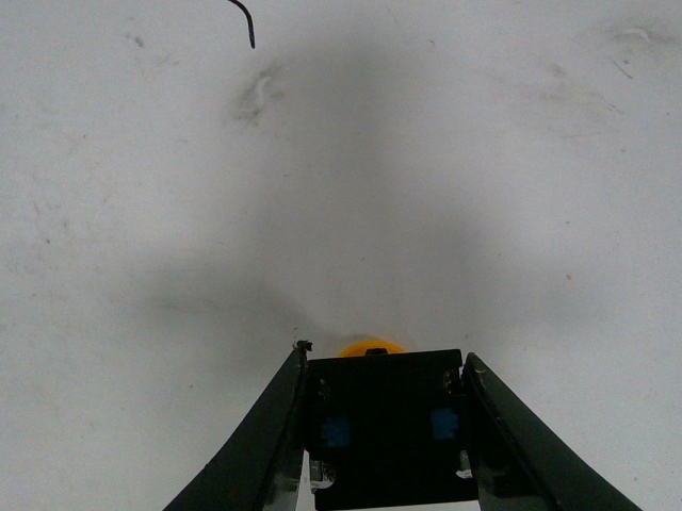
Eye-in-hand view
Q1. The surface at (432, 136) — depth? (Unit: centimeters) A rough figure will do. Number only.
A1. 18

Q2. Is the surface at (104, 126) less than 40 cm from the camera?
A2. yes

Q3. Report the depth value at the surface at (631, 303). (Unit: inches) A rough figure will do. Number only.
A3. 7

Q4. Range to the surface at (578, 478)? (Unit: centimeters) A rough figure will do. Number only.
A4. 6

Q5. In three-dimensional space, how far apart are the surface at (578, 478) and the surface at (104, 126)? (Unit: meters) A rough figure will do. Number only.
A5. 0.20

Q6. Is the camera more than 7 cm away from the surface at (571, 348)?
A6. yes

